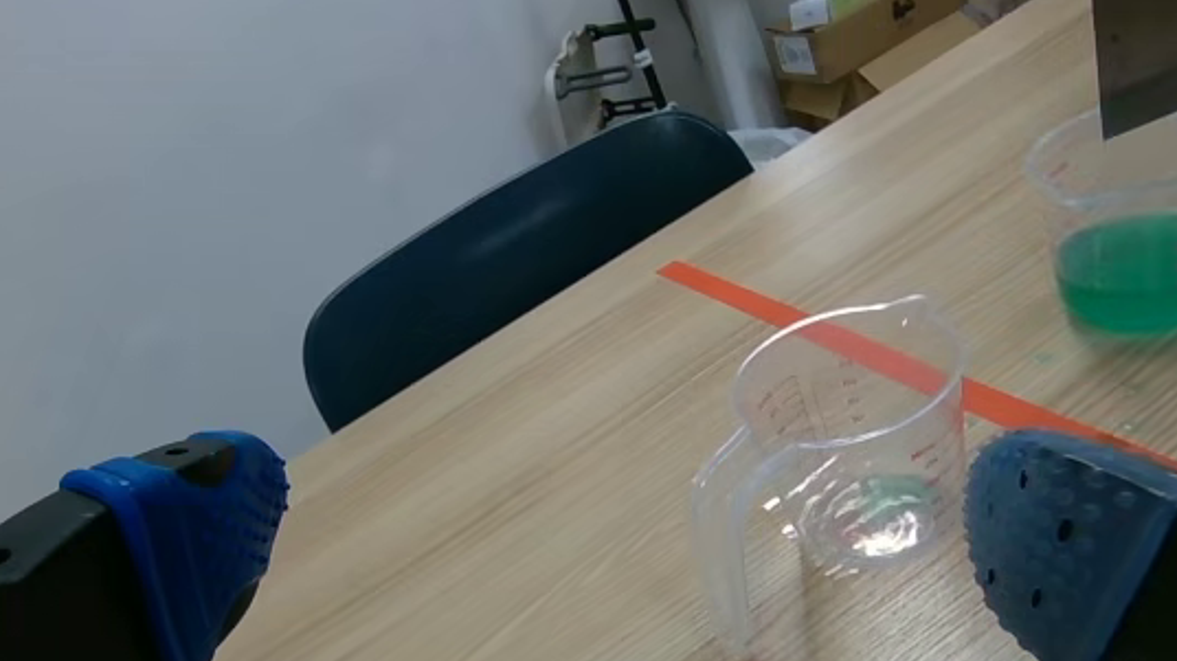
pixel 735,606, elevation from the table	2.5 centimetres
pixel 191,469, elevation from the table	25.5 centimetres
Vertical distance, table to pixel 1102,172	5.7 centimetres
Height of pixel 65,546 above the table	26.1 centimetres
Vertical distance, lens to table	29.1 centimetres
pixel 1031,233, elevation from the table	0.0 centimetres
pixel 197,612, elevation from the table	24.3 centimetres
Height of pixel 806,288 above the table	0.0 centimetres
